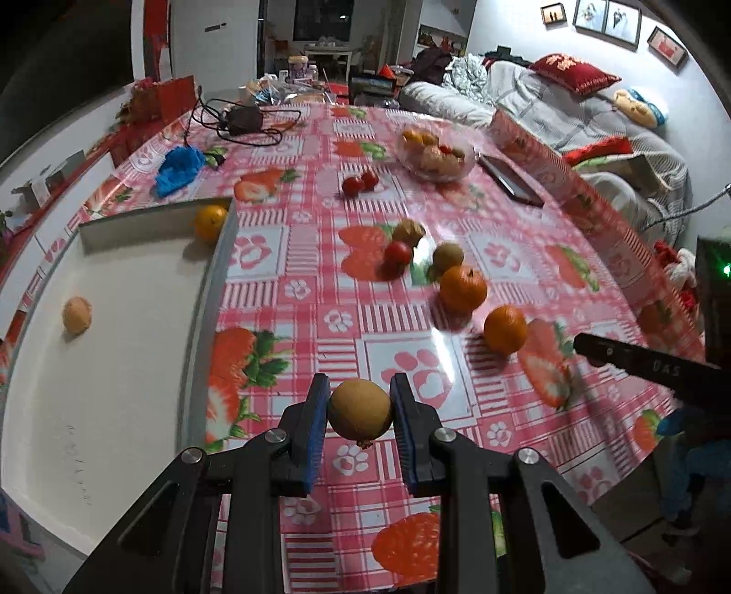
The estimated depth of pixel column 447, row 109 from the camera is 1426mm.
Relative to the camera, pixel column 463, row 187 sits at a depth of 346mm.
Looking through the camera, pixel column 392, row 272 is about 228mm away.
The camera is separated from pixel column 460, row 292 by 192mm.
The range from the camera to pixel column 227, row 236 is 198mm.
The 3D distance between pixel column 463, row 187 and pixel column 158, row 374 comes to 404mm.
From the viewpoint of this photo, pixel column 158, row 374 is 148mm away.
